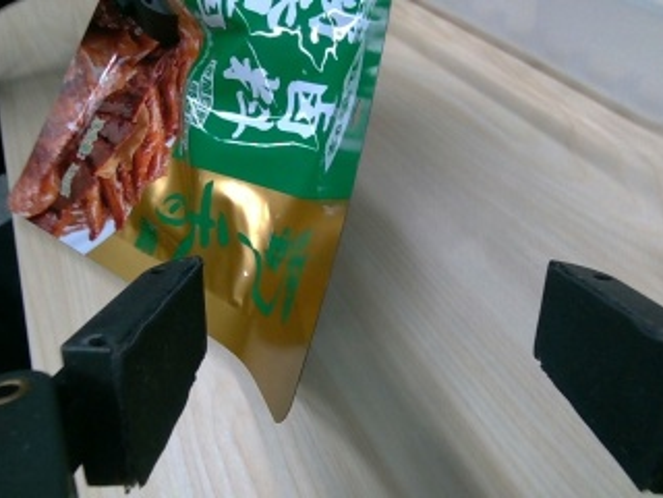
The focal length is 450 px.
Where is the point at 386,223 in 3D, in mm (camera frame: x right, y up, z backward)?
(23, 11, -190)

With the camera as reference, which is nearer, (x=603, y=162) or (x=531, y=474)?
(x=531, y=474)

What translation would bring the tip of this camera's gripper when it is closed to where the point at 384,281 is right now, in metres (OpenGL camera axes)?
(0.013, -0.004, -0.063)

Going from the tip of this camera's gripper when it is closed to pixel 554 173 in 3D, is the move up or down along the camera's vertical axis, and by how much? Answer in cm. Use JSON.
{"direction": "up", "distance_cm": 4.0}

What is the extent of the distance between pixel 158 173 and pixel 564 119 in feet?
0.59

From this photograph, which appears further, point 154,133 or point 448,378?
point 154,133

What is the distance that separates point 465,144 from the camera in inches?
8.06

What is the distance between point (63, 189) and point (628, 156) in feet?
0.86

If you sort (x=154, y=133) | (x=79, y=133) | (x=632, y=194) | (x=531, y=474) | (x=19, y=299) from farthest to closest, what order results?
(x=19, y=299)
(x=79, y=133)
(x=154, y=133)
(x=632, y=194)
(x=531, y=474)

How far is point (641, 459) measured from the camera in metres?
0.07

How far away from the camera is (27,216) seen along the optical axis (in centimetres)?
23.8

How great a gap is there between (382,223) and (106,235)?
127 millimetres

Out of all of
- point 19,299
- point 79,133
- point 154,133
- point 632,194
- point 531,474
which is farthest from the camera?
point 19,299

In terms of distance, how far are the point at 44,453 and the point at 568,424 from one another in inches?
5.38

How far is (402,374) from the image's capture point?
15.3 cm

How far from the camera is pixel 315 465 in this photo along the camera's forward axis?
143mm

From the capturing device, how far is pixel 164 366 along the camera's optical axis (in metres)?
0.07

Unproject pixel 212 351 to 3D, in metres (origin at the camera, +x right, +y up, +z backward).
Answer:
(-0.047, -0.040, -0.175)

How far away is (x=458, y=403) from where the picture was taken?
5.68 inches

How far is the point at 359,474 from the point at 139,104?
18.0cm

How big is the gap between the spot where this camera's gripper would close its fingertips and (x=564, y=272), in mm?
45

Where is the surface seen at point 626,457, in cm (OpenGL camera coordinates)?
(4.8, -3.4, -7.3)

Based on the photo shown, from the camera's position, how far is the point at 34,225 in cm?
24.4

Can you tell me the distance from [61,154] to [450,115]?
19.9 cm

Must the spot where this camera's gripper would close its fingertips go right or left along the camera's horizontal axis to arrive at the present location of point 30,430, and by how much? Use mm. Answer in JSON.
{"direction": "left", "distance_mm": 44}

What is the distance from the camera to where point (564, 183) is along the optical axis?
181 mm

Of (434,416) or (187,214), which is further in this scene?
(187,214)
